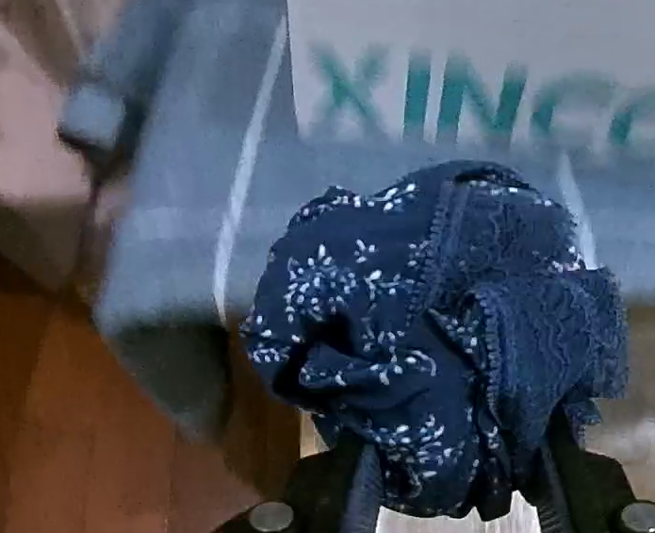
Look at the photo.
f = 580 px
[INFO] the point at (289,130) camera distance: 0.23 m
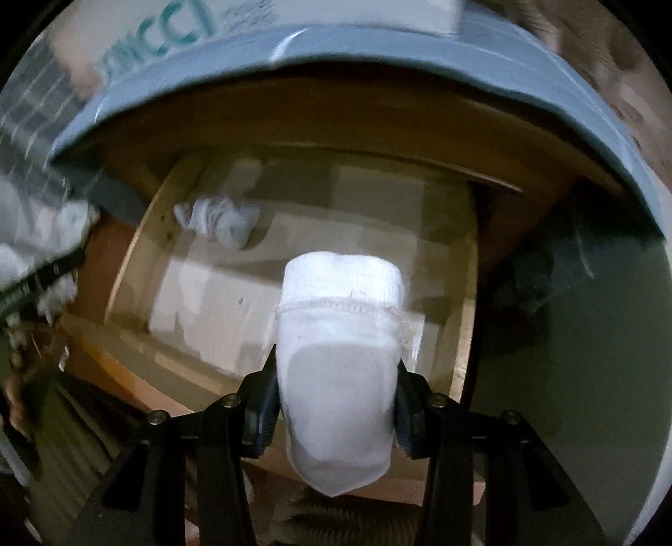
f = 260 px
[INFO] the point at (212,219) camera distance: 0.26 m
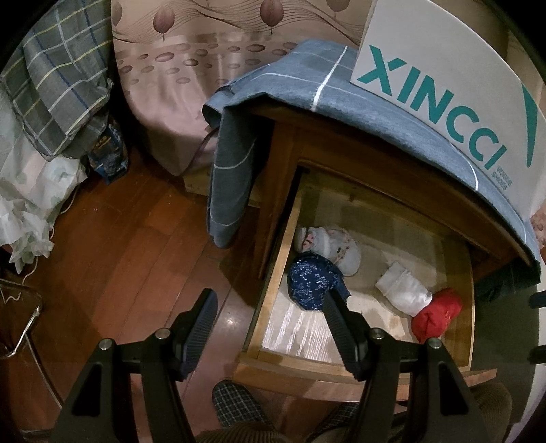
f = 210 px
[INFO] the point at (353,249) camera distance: 0.27 m
